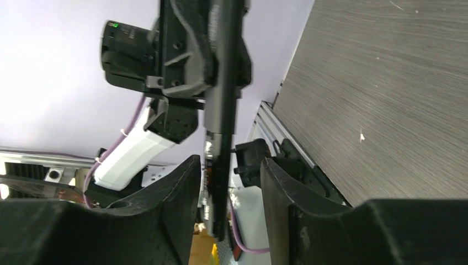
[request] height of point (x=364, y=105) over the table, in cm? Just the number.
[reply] 0.0
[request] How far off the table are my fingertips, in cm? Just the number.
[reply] 26.7
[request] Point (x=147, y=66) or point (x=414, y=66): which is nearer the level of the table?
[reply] point (x=414, y=66)
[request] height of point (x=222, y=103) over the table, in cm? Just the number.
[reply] 28.4
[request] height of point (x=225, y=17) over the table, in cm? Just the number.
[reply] 29.0
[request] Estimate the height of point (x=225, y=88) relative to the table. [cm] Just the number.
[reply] 28.3
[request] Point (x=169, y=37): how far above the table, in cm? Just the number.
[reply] 31.5
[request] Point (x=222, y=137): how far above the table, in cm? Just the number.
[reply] 28.0
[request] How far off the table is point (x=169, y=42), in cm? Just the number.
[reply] 31.4
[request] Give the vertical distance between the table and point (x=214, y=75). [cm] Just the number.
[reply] 28.9
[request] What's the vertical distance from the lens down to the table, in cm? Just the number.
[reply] 31.4
